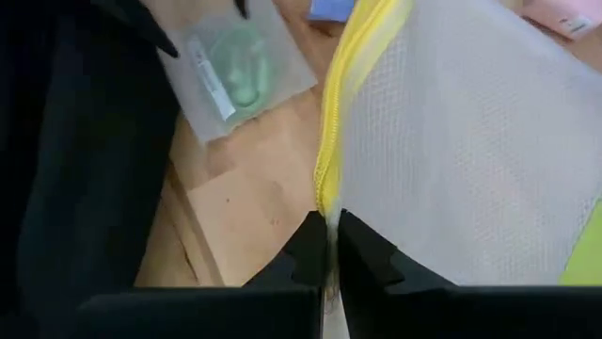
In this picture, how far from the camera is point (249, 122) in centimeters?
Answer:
23.5
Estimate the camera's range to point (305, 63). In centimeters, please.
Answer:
23.9
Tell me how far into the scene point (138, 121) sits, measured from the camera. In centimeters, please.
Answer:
20.7
